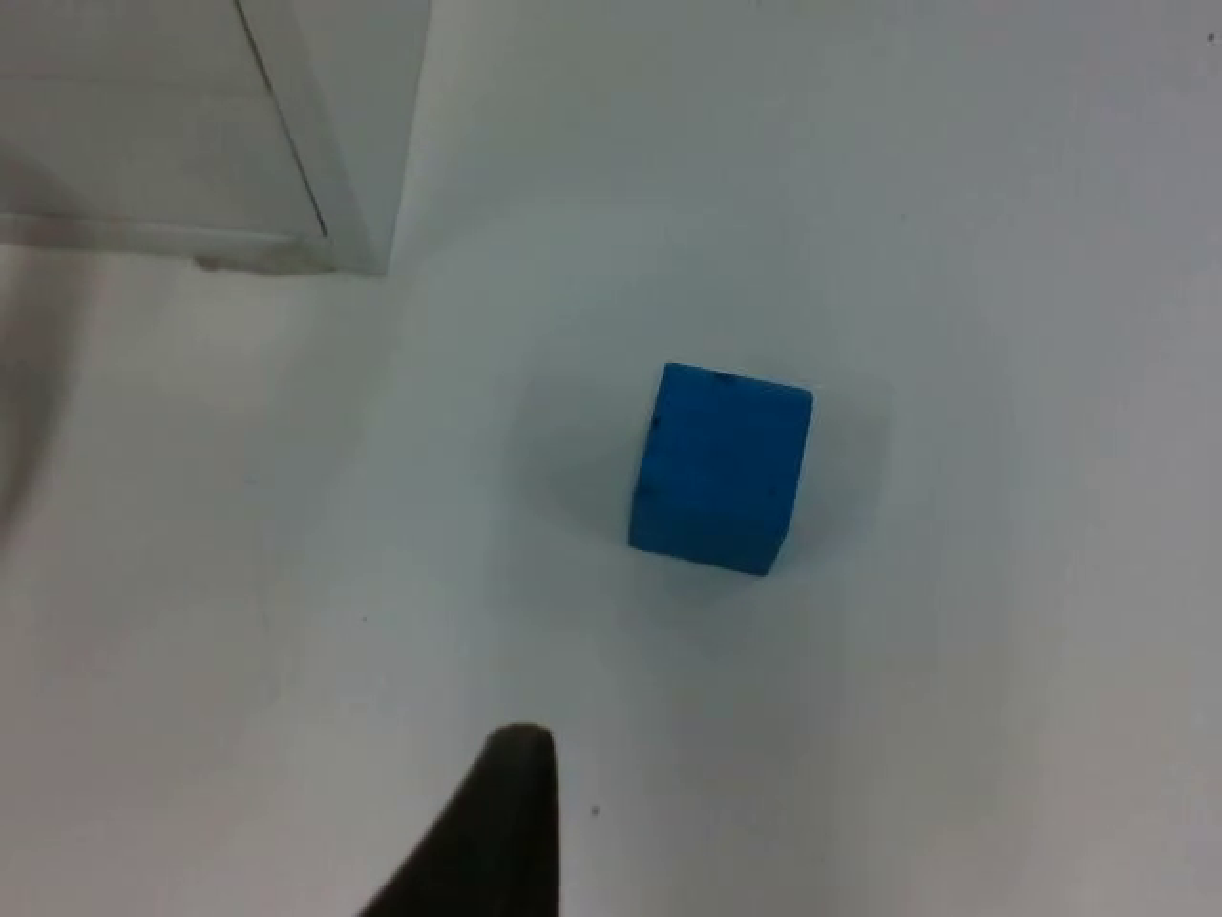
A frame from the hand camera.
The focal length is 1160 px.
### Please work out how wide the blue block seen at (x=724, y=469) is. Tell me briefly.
About 2.0 inches across.

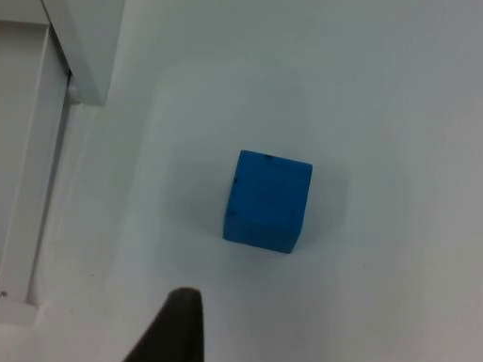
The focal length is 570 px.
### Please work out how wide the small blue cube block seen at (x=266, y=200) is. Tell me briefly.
About 2.0 inches across.

